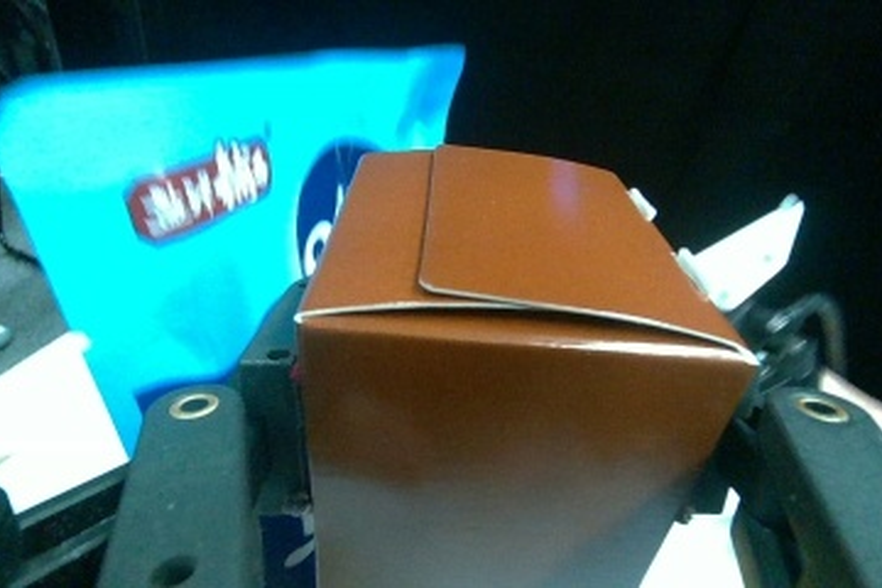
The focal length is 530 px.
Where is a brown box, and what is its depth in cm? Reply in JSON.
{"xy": [518, 405], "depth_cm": 6.9}
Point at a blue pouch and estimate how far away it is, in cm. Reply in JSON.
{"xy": [187, 231], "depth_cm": 10.3}
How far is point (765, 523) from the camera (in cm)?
6.9
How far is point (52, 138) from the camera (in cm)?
7.9
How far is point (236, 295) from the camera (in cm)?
11.6
